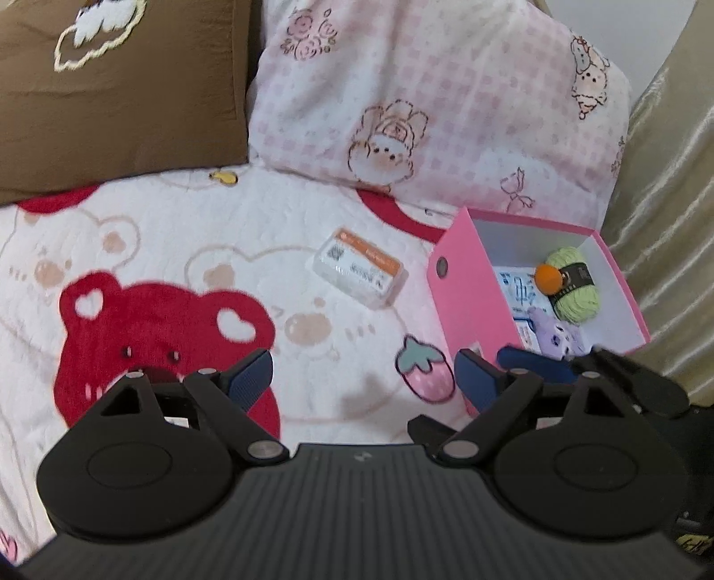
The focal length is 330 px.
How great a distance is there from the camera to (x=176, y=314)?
0.290 metres

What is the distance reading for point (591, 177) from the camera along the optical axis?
0.453 meters

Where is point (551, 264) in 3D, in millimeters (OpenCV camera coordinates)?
(290, -16, 450)

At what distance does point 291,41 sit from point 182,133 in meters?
0.176

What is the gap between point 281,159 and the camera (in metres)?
0.417

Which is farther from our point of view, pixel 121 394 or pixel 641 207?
pixel 641 207

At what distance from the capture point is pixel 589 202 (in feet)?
1.563

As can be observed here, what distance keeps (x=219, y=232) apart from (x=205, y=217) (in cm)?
2.8

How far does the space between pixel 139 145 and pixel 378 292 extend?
344 millimetres

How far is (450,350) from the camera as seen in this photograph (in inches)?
14.20

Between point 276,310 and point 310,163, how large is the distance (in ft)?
0.668

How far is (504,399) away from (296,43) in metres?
0.422

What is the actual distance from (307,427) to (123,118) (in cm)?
40.3

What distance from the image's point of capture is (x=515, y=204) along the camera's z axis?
18.24 inches

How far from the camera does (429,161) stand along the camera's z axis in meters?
0.436

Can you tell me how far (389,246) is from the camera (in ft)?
1.392

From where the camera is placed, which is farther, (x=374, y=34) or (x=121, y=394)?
(x=374, y=34)

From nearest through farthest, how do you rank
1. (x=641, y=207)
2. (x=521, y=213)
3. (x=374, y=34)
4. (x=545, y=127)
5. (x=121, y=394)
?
1. (x=121, y=394)
2. (x=374, y=34)
3. (x=545, y=127)
4. (x=521, y=213)
5. (x=641, y=207)

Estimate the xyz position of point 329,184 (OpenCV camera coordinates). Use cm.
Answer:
(-4.4, -12.6, 45.3)

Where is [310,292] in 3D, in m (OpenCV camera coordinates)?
(-0.054, 0.019, 0.357)

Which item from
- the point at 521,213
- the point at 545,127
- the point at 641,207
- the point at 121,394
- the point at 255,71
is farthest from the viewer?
the point at 641,207

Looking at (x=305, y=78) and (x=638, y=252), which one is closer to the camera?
(x=305, y=78)

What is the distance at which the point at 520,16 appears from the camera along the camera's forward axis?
0.315 metres
